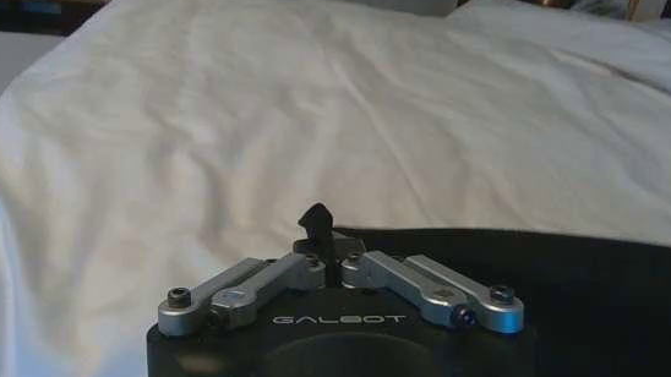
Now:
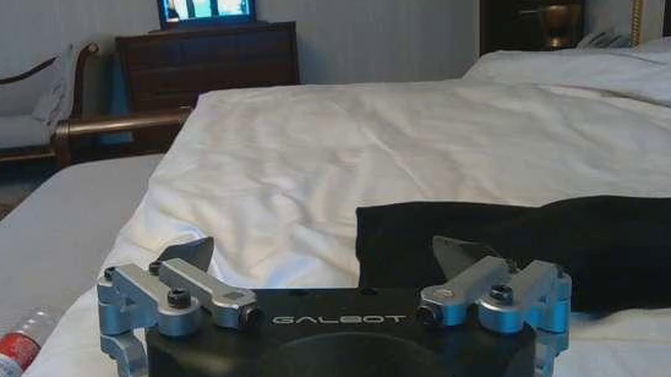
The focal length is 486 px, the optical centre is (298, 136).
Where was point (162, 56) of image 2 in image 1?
out of view
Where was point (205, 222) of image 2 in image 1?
[40, 187]
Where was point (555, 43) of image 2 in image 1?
[545, 1]
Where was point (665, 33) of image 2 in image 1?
[665, 14]
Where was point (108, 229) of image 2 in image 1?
out of view
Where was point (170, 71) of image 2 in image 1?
out of view
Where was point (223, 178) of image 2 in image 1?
[108, 103]
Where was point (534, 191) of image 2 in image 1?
[570, 215]
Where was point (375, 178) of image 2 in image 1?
[341, 148]
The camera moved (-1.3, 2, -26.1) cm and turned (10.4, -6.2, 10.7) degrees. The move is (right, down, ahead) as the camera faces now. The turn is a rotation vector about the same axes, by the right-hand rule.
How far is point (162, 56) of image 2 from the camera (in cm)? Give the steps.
Match in image 1: out of view, so can't triangulate
Estimated depth: about 312.0 cm
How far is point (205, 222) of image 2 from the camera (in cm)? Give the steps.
Match in image 1: (40, 187)
Lens distortion: small
With the camera's turn undone = (40, 187) rotated by (-10.4, 6.2, -10.7) degrees = (116, 316)
Parallax in y = 316 - 222 = 94 px
Pixels from centre = 316 - 136 = 180 px
Depth = (focal length * move down - pixels from centre * move ahead) / parallax = (486 * 2 - 180 * (-26.1)) / 94 = (972 - (-4698)) / 94 = 5670 / 94 = 60.3 cm
